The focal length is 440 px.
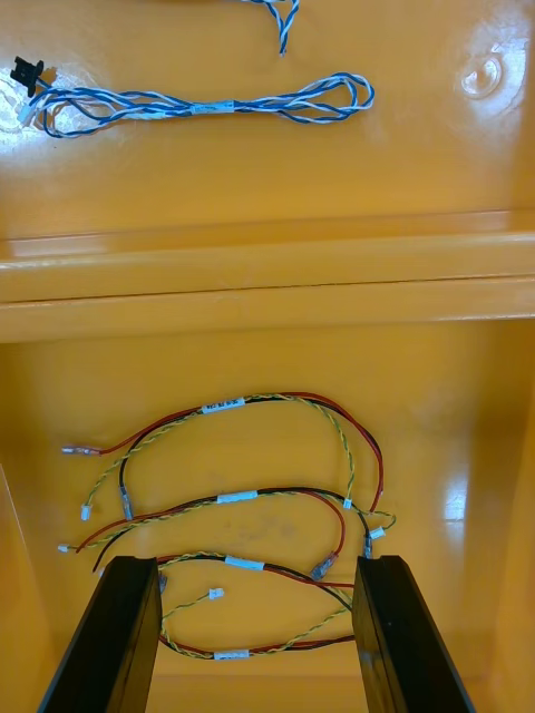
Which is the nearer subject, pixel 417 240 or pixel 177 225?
pixel 417 240

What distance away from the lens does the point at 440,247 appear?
147 millimetres

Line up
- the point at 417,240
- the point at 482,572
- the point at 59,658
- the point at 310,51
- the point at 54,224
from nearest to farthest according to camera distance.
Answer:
the point at 417,240
the point at 310,51
the point at 54,224
the point at 482,572
the point at 59,658

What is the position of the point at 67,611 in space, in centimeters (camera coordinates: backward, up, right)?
(-29.2, -17.2, -12.8)

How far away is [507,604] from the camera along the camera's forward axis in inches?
10.69

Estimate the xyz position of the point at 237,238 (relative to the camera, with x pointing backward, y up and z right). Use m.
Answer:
(-0.201, 0.053, -0.009)

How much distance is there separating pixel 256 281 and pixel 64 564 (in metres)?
0.238

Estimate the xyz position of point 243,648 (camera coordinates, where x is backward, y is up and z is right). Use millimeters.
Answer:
(-296, -199, -10)

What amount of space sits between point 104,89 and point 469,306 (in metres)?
0.176

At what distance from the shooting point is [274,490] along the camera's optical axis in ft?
0.831

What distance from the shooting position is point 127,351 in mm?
230

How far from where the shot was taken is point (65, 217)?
21.0cm

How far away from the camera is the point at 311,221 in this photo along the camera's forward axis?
0.675ft

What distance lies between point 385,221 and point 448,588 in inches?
9.03

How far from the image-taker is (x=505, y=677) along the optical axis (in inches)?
11.01

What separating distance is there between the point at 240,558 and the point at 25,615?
145 millimetres

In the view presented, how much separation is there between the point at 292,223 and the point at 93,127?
0.325ft

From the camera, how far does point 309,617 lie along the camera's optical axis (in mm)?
285

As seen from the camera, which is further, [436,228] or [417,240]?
[436,228]

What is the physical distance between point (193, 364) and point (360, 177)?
0.399ft

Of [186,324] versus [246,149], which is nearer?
[186,324]

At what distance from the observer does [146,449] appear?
0.248 metres

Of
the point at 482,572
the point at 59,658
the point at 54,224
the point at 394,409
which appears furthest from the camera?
the point at 59,658
